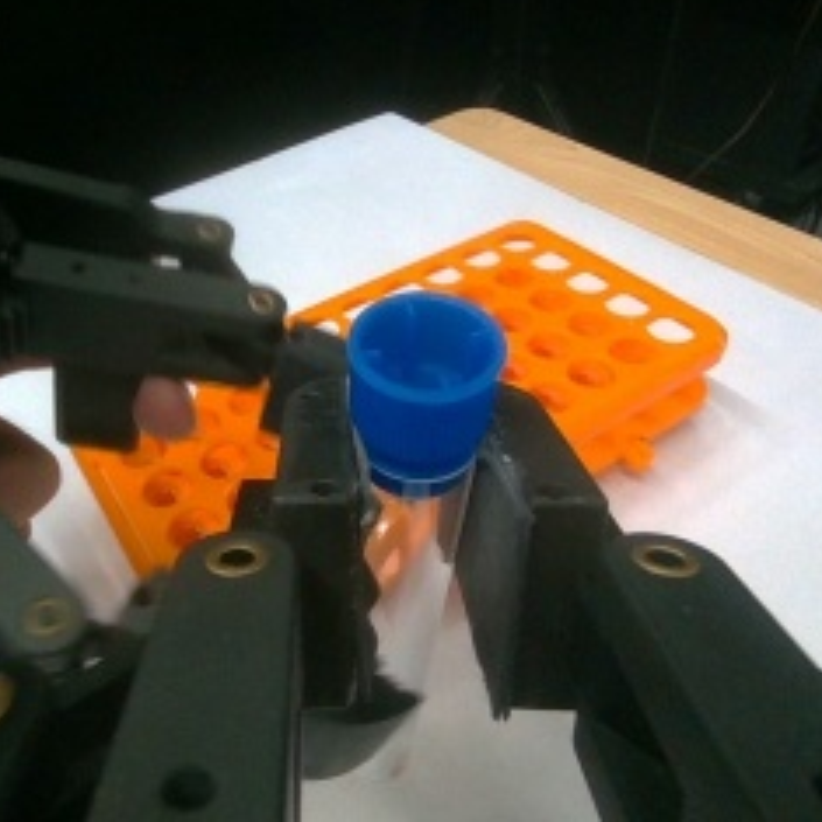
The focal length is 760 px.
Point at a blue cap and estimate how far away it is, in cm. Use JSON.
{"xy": [400, 334], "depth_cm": 8.1}
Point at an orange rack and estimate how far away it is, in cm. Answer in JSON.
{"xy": [613, 344], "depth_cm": 30.2}
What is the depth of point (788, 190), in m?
1.505
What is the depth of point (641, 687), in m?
0.060
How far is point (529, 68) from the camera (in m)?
1.505
